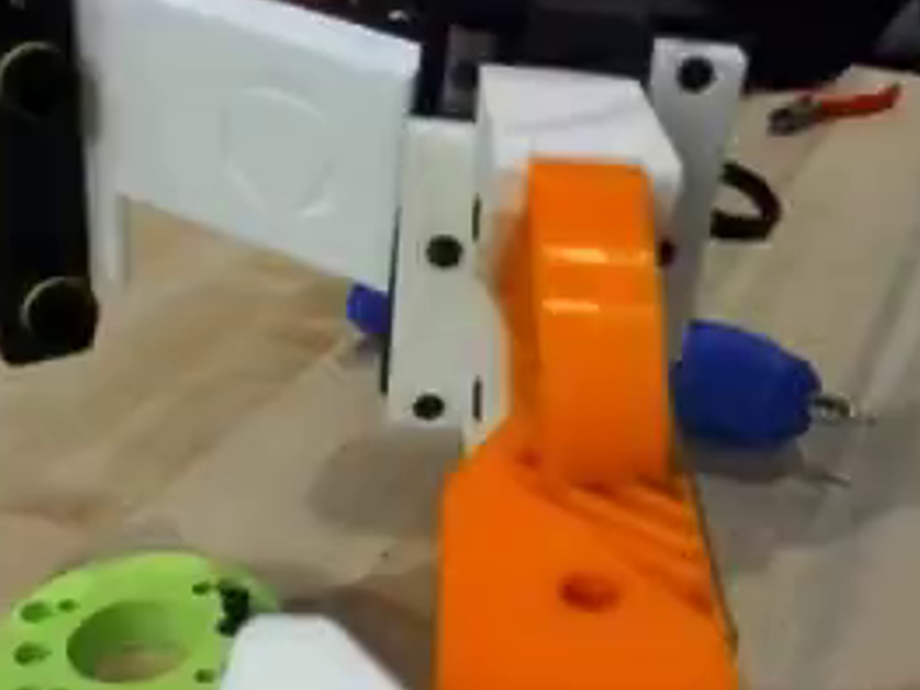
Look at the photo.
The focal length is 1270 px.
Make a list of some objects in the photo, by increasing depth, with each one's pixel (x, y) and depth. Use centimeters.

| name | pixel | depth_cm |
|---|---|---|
| blue screwdriver | [732, 387] | 48.9 |
| orange pliers | [799, 113] | 83.8 |

